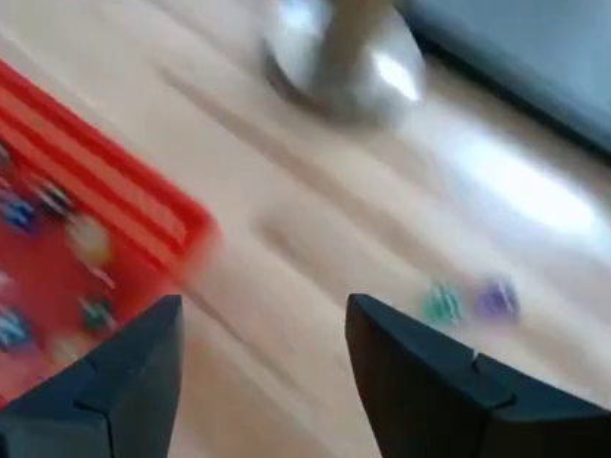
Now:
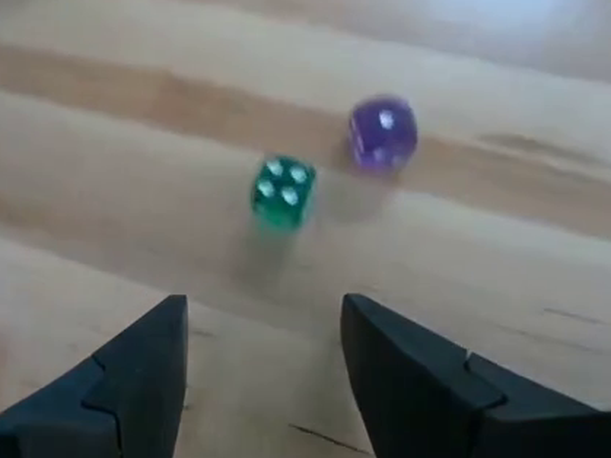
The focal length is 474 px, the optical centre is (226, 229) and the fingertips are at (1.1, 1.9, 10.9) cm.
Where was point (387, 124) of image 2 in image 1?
[502, 290]
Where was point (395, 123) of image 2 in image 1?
[506, 292]
